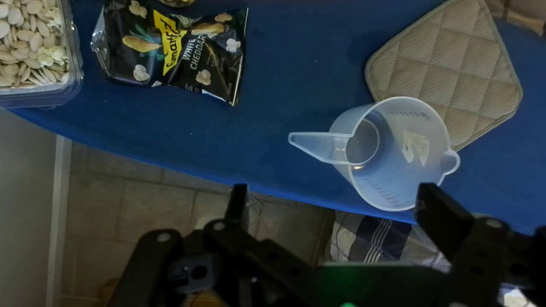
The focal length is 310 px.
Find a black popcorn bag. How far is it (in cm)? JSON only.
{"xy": [158, 48], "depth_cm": 36.9}
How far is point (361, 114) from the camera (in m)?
0.366
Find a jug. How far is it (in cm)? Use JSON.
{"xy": [384, 145], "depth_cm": 48.9}
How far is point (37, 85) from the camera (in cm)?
36.2
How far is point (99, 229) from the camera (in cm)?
136.0
